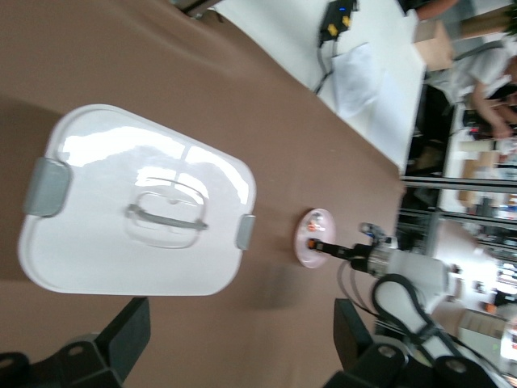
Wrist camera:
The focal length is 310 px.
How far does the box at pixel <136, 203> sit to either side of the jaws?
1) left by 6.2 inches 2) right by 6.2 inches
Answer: 1) left by 6.2 inches
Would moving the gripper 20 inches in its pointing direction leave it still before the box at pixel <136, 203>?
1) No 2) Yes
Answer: 1) No
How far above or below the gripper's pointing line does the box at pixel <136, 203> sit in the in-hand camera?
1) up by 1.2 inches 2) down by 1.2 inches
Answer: 1) up by 1.2 inches
